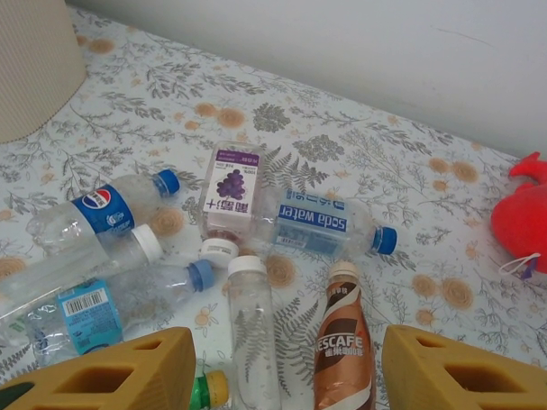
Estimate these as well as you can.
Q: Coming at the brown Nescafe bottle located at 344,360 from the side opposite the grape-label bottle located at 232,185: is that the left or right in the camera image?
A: Right
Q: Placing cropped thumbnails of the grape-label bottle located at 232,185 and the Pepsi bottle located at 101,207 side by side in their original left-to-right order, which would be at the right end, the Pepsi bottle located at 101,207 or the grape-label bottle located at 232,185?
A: The grape-label bottle
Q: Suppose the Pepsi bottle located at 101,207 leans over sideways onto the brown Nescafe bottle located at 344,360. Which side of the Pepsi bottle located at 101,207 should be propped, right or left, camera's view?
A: Right
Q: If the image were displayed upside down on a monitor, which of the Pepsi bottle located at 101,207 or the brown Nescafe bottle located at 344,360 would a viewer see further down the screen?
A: The Pepsi bottle
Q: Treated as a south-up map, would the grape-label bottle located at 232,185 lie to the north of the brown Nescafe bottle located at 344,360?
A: No
